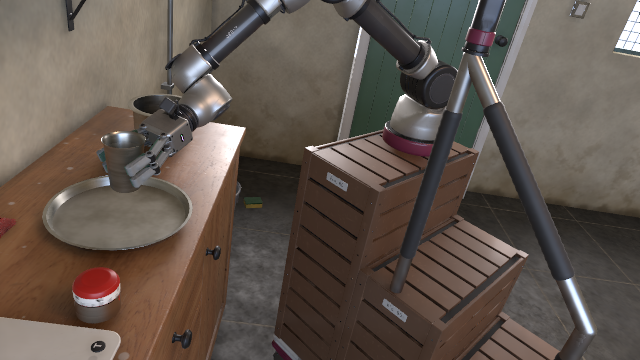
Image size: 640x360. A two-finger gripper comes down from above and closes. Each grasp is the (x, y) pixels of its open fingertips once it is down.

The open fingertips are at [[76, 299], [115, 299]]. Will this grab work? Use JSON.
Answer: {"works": false, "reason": "too_narrow"}

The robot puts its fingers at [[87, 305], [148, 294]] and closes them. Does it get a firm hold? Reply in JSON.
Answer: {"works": false, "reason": "finger_hits_object"}

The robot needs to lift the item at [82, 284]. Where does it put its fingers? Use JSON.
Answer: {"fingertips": [[64, 301], [127, 289]]}

